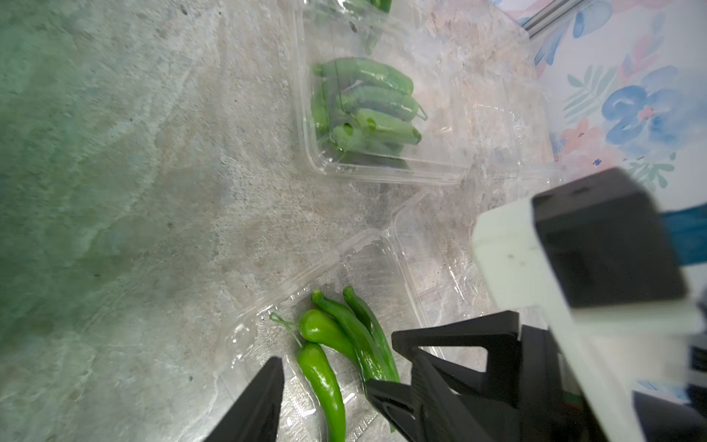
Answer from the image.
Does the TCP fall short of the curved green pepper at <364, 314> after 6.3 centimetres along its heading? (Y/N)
Y

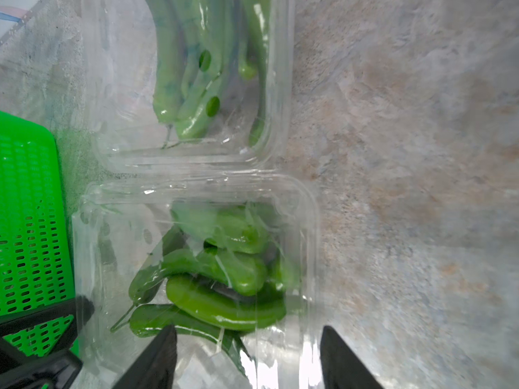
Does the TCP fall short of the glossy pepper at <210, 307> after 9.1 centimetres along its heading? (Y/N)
N

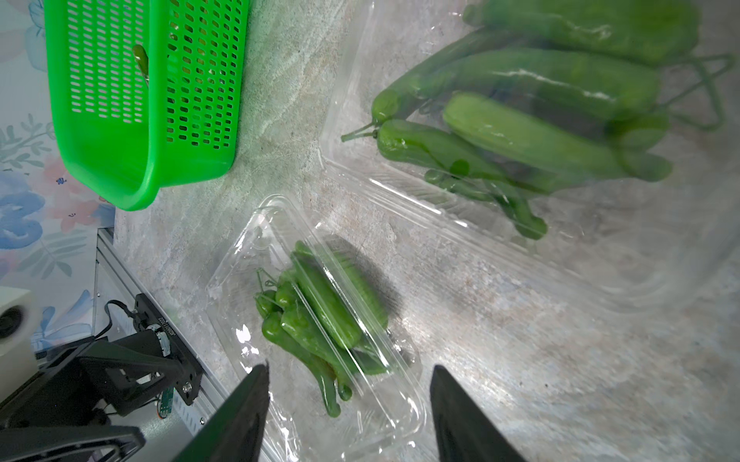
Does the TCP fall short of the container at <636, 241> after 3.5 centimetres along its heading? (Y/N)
Y

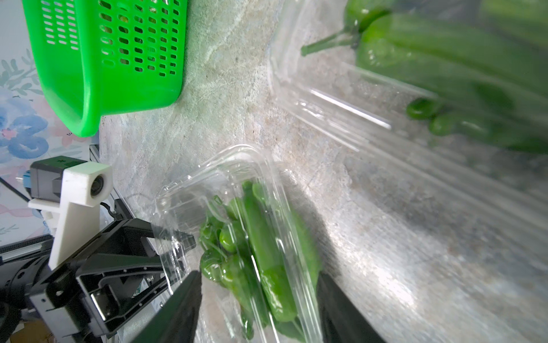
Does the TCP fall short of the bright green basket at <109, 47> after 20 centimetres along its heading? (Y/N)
N

